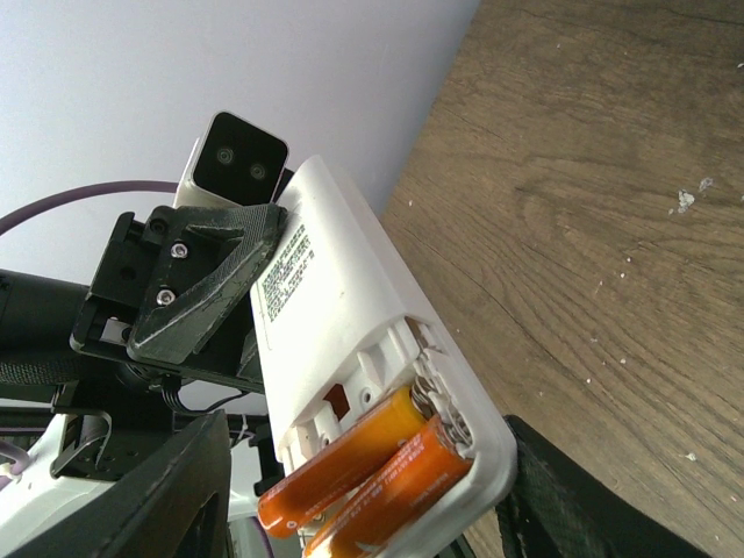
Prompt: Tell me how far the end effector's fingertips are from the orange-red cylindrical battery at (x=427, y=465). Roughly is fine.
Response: From the fingertips, the distance to the orange-red cylindrical battery at (x=427, y=465) comes to 2 cm.

